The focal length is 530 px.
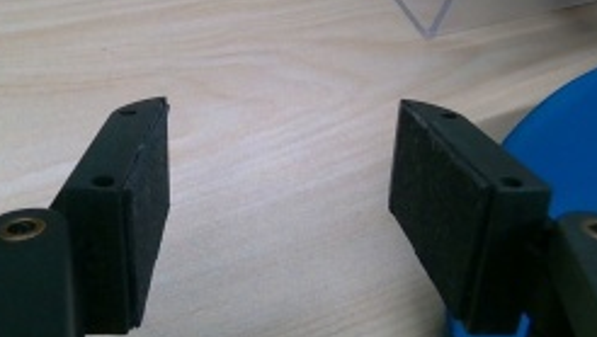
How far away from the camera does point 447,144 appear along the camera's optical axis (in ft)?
0.300

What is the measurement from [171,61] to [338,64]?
0.064 m

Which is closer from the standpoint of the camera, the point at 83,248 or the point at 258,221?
the point at 83,248

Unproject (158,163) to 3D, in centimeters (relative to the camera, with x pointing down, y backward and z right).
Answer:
(-0.1, -9.9, -2.7)

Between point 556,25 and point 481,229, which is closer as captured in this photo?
point 481,229

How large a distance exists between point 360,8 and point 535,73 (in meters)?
0.077

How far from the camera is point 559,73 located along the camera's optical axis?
0.229 meters

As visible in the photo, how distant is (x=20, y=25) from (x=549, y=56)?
0.216m

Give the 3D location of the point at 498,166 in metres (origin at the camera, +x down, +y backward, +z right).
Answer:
(0.000, -0.085, 0.031)

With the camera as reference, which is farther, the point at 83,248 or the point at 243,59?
the point at 243,59

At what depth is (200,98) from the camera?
0.183m

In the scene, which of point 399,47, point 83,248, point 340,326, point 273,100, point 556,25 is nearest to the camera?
point 83,248

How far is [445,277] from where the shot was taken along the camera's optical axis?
3.62 inches

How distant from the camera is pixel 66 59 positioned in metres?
0.180

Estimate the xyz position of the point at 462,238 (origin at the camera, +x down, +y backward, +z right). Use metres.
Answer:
(0.011, -0.086, 0.025)

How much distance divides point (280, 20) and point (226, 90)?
0.044 metres

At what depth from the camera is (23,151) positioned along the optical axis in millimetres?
158

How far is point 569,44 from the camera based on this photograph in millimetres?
240

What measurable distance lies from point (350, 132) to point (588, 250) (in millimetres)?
122

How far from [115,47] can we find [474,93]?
0.456 ft

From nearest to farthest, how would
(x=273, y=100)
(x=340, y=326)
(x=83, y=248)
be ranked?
(x=83, y=248), (x=340, y=326), (x=273, y=100)

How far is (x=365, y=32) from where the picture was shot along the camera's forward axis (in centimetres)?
21.8

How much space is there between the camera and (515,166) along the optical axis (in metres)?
0.085
